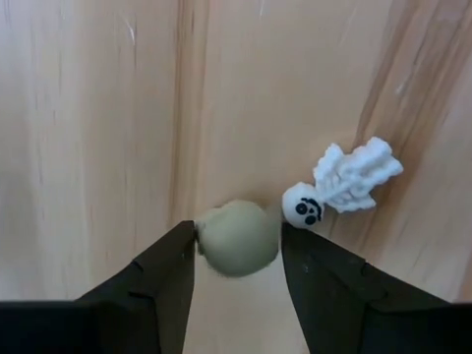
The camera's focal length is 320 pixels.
Input: from the fingertips, is the white skeleton under 7.5 cm away
Output: yes
